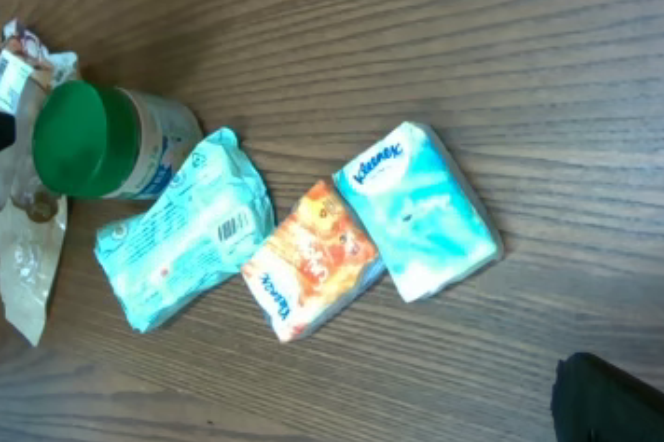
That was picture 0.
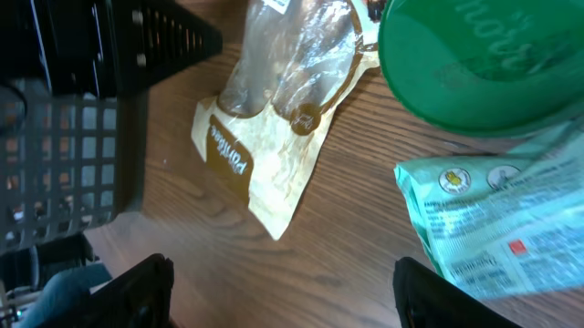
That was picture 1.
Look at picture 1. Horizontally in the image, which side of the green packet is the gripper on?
Left
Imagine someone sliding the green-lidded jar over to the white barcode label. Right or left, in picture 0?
Left
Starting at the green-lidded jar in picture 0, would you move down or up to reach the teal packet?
Down
